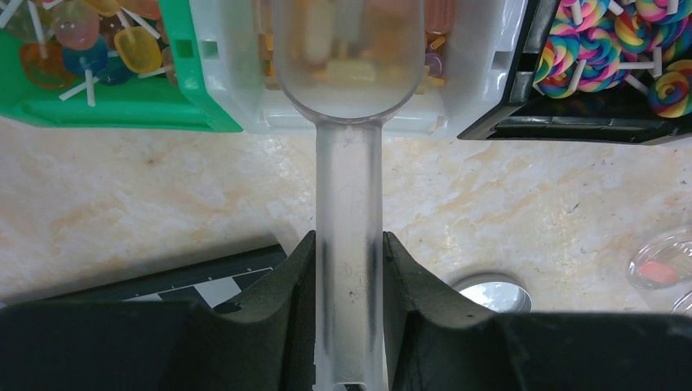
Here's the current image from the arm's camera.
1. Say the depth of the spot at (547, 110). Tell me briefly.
186 mm.
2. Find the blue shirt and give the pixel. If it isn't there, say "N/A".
N/A
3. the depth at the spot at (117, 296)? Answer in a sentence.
The camera is 300 mm from the spot at (117, 296).
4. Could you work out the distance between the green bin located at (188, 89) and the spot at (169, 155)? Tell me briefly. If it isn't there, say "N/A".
About 123 mm, straight-line.
